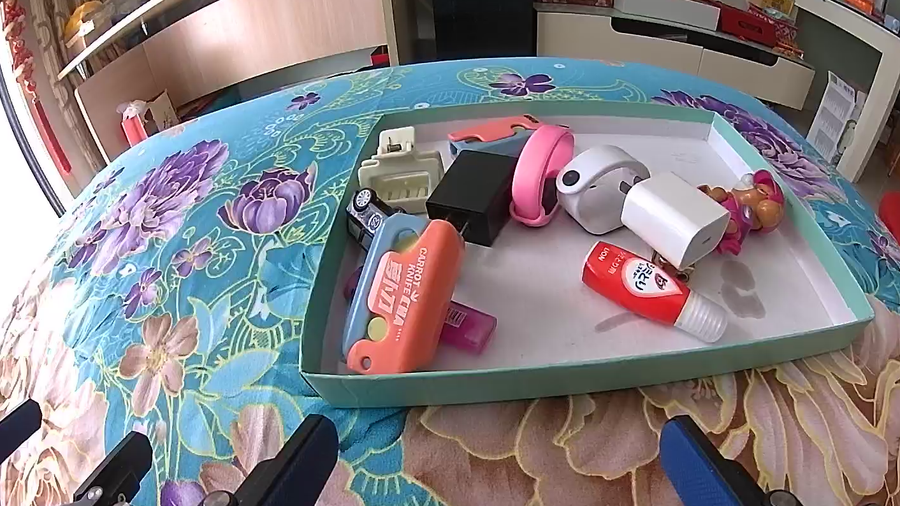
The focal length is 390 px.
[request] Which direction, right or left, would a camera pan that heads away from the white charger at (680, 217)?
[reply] left
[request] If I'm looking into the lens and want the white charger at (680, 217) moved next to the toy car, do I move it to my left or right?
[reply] right
